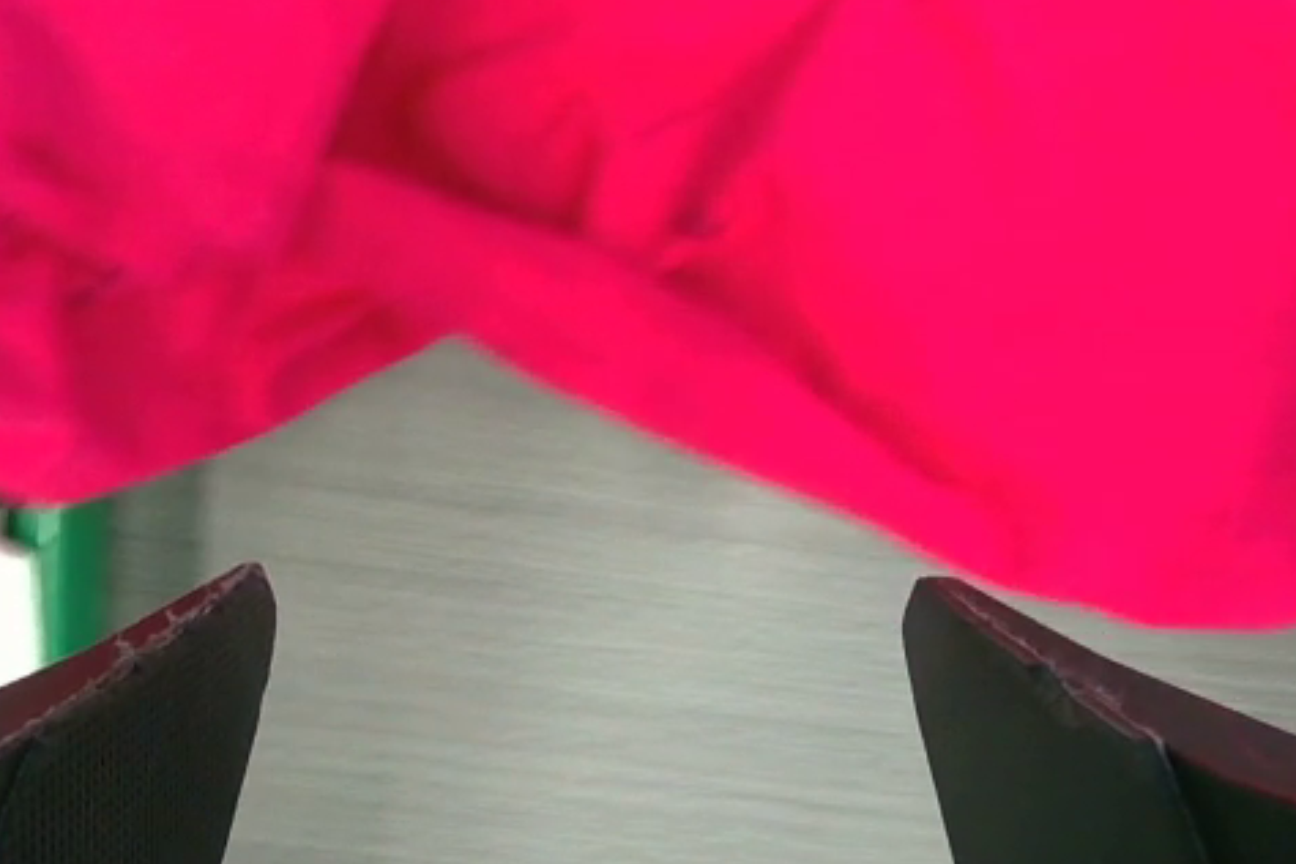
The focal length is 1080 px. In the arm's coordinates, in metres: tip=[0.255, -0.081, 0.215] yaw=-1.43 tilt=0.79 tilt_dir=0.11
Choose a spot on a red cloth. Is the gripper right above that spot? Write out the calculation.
Red cloth: at (999, 173)
Spot straight below the gripper: (583, 464)
Error right in the picture ≈ 0.130 m
Error up in the picture ≈ 0.094 m
Picture right, in the arm's axes = (cos(yaw), sin(yaw)) = (cos(-1.43), sin(-1.43)) = (0.140, -0.990)
Picture up, in the arm's axes = (-sin(yaw), cos(yaw)) = (0.990, 0.140)
Move = error right * picture right + error up * picture up = 0.130 * (0.140, -0.990) + 0.094 * (0.990, 0.140) = (0.111, -0.116) m
Goal = tip + move = (0.255, -0.081) + (0.111, -0.116) = (0.366, -0.197) m
Length of the move = sqrt(0.111^2 + (-0.116)^2) = 0.161 m
Lined up (within 0.02 m)? 0.161 >= 0.02, so no
